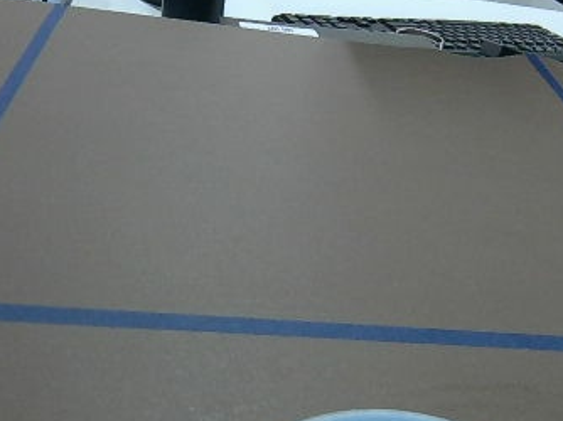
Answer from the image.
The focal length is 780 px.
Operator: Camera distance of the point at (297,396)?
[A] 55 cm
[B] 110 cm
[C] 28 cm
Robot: C
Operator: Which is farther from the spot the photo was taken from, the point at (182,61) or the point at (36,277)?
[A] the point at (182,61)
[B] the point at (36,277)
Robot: A
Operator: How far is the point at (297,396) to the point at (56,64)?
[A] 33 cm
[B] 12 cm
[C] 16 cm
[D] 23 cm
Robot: A
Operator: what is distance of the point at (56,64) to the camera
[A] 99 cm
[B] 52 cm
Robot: B
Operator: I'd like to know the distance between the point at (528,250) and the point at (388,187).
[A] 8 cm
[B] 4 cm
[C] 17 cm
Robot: A
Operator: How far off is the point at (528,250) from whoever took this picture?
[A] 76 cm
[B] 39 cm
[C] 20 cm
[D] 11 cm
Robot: B
